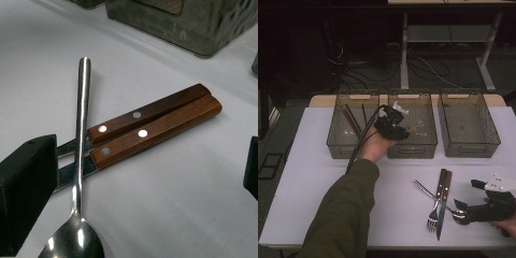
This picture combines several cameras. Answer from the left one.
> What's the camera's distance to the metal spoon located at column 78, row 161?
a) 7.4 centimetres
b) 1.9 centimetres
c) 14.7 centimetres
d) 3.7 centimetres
c
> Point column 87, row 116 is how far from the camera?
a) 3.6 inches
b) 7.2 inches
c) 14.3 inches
b
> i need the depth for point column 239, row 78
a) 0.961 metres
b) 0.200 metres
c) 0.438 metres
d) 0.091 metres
b
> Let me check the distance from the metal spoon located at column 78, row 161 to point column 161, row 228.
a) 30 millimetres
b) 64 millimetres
b
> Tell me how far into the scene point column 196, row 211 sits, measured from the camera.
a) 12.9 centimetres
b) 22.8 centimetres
a
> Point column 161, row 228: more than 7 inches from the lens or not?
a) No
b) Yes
a
